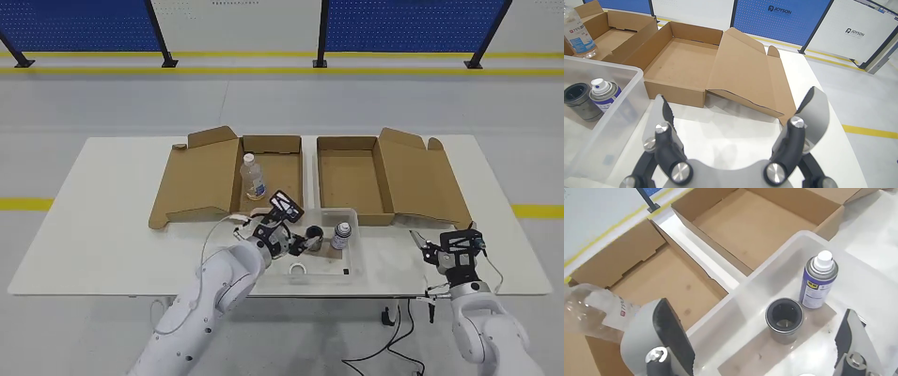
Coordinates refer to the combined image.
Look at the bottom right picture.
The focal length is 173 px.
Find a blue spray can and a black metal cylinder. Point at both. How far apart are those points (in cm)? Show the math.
Blue spray can: pixel (818, 279), depth ≈ 22.0 cm
Black metal cylinder: pixel (784, 320), depth ≈ 26.9 cm
Offset across the image ≈ 6.8 cm
Depth offset = 26.9 - 22.0 = 4.9 cm
Distance = √(offset across the image² + depth offset²) = √(6.8² + 4.9²) = 8.4 cm
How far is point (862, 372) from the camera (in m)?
0.078
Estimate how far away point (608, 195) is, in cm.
165.9
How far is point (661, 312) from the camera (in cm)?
10.5
